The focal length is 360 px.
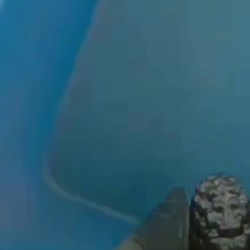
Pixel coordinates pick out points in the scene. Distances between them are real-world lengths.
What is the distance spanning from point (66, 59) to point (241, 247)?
116mm

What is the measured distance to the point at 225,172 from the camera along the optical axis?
0.552ft

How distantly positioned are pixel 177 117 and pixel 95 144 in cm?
4.1

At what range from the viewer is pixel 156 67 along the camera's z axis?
17.3cm

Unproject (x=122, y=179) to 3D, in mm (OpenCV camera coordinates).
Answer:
(-1, 26, 175)

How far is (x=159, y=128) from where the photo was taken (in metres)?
0.173

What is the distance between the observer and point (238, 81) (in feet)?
0.551

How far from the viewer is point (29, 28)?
132 millimetres

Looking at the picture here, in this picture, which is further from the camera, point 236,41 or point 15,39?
point 236,41

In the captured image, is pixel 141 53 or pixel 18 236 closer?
pixel 18 236

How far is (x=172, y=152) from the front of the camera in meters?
0.172

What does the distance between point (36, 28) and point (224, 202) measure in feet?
0.298

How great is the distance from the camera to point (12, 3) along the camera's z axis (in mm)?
118

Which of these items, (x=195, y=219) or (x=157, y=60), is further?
(x=157, y=60)

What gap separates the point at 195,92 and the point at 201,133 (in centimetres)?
2.0

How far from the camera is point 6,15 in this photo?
117 mm

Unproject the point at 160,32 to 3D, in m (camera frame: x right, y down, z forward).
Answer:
(0.017, -0.043, 0.173)

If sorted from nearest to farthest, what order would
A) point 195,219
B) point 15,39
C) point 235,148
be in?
point 195,219 → point 15,39 → point 235,148

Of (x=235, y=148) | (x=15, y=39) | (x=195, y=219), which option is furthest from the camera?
(x=235, y=148)

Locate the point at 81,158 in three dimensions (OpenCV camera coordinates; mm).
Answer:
(-20, 16, 178)

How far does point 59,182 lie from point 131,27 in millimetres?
82

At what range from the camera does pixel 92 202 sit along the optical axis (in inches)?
6.95

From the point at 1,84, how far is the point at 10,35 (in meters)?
0.017
